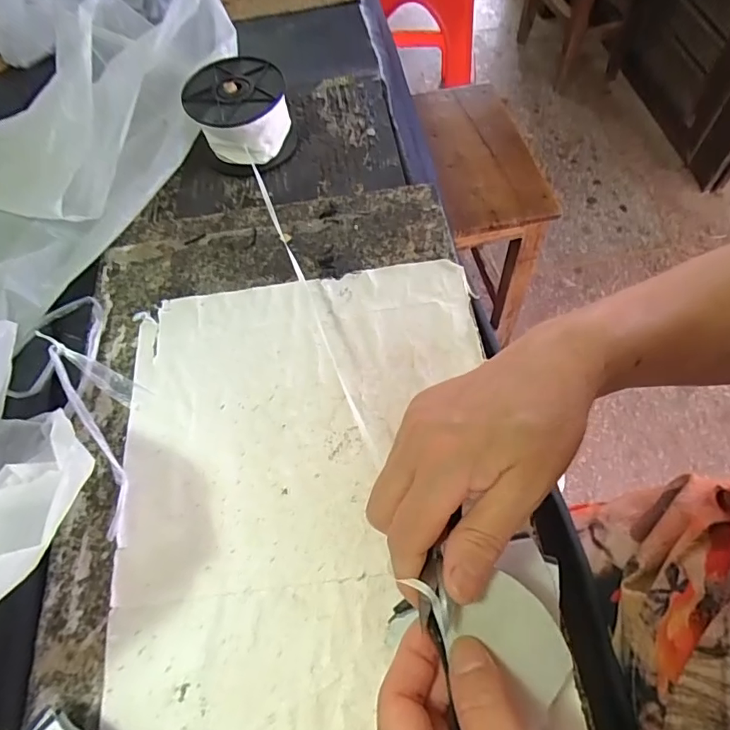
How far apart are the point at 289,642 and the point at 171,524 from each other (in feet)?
0.336

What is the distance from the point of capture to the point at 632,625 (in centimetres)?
35.9

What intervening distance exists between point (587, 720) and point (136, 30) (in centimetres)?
67.0

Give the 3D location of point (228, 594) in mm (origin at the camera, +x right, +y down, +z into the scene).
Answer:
(-80, 134, 298)

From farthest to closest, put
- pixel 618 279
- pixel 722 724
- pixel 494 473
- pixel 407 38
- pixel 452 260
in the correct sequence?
pixel 407 38 > pixel 618 279 > pixel 452 260 > pixel 722 724 > pixel 494 473

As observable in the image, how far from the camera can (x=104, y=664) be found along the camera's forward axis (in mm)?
284

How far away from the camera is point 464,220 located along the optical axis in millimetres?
767

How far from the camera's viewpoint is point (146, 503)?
328 millimetres

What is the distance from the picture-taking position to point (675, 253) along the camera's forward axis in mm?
1372

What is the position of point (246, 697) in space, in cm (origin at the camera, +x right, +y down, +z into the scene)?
(-6.3, 17.9, 27.3)

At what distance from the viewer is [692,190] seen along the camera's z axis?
4.747 feet

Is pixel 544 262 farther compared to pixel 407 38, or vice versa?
pixel 407 38

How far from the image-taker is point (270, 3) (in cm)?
66.4

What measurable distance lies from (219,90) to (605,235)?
4.003 ft

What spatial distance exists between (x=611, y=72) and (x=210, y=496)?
1984 millimetres

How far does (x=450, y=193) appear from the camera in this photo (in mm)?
794

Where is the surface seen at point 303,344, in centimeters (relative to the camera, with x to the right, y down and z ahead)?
(-4.6, -1.6, 38.0)

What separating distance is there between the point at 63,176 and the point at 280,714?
0.446 metres

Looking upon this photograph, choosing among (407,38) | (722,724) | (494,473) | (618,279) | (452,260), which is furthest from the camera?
(407,38)

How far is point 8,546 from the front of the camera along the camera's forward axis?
0.226m

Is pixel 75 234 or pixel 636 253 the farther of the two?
pixel 636 253

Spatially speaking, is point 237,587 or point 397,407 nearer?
point 237,587

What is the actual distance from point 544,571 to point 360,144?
0.407m
